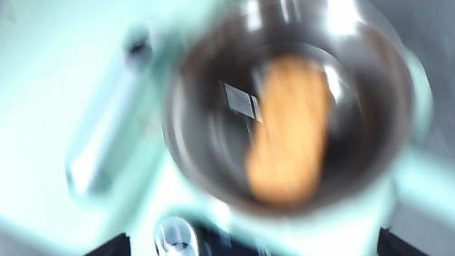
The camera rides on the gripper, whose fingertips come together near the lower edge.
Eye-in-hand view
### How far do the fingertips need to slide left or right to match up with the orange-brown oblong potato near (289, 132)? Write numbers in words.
two centimetres to the right

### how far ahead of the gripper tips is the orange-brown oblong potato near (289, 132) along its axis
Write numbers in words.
fourteen centimetres

